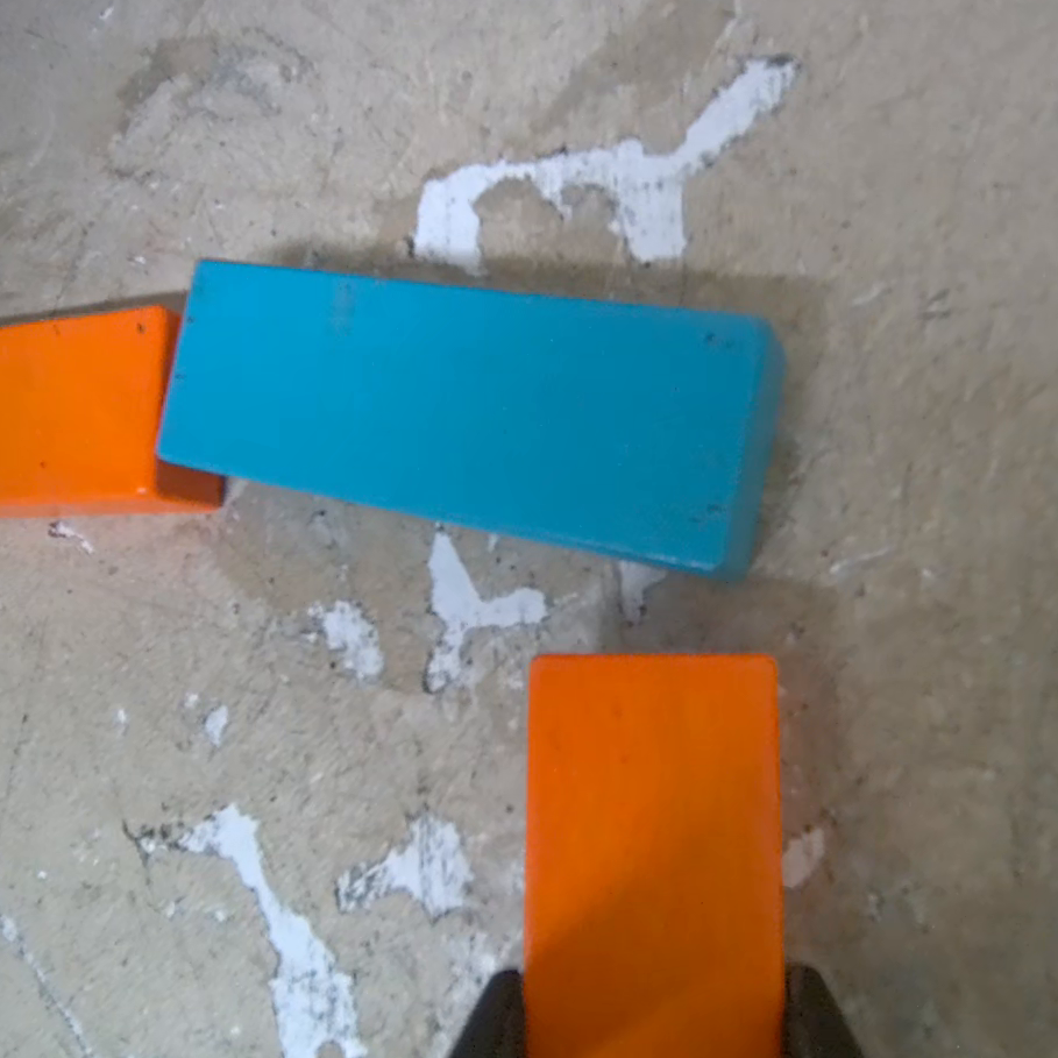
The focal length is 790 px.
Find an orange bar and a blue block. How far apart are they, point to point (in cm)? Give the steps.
Orange bar: at (655, 818), depth: about 8.8 cm
Blue block: at (570, 420), depth: about 9.8 cm
Gap across the image: about 4.4 cm
Depth gap = 9.8 - 8.8 = 1.0 cm
Straight-line distance = sqrt(gap across the image^2 + depth gap^2) = sqrt(4.4^2 + 1.0^2) = 4.5 cm
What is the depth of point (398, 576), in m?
0.122
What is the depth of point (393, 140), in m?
0.129
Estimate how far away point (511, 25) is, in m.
0.124
